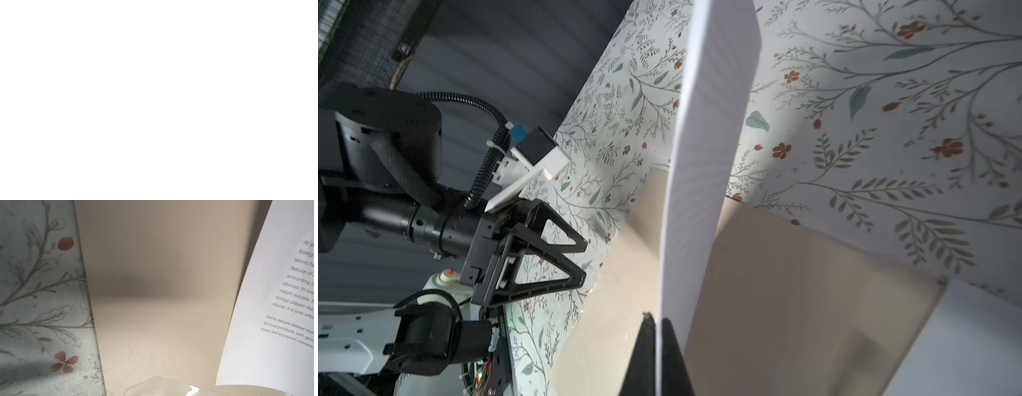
Between the point at 181,339 and the point at 302,347, what's the distance, in millimetres?
124 millimeters.
Between the point at 102,317 and the point at 131,239, what's the distance, in millimetres?
48 millimeters.
Between the point at 70,210 and the point at 226,379, what's the distance, in millimetres?
181 millimeters.
Assess if the point at 102,317 is at a larger distance from the camera than the point at 302,347.
Nope.
